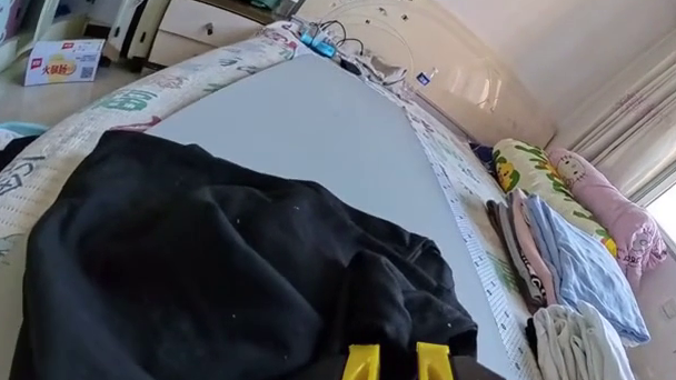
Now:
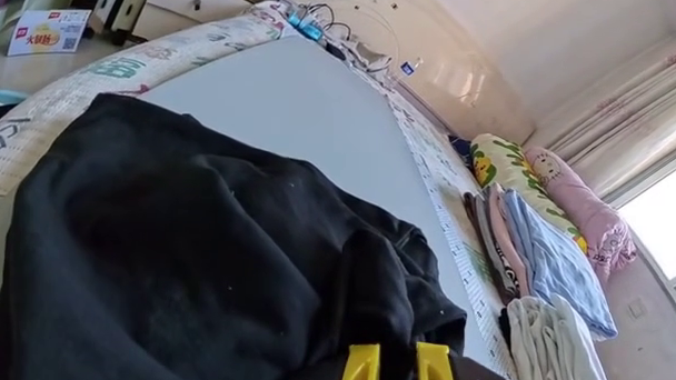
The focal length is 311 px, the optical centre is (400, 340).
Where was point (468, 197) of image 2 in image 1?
[491, 205]
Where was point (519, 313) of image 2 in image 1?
[546, 323]
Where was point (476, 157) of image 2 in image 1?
[498, 163]
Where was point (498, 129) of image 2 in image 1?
[519, 133]
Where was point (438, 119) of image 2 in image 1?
[458, 127]
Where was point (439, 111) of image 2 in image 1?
[459, 119]
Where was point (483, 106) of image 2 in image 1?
[502, 111]
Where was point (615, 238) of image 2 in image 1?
[644, 237]
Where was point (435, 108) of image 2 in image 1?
[454, 116]
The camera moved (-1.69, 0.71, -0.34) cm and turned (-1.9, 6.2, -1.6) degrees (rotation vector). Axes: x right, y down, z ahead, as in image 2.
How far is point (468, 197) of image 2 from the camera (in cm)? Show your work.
Match in image 1: (491, 205)
Lens distortion: too large to triangulate
Depth ≈ 92.1 cm
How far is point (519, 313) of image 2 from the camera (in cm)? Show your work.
Match in image 1: (546, 323)
Lens distortion: too large to triangulate
Depth ≈ 57.5 cm
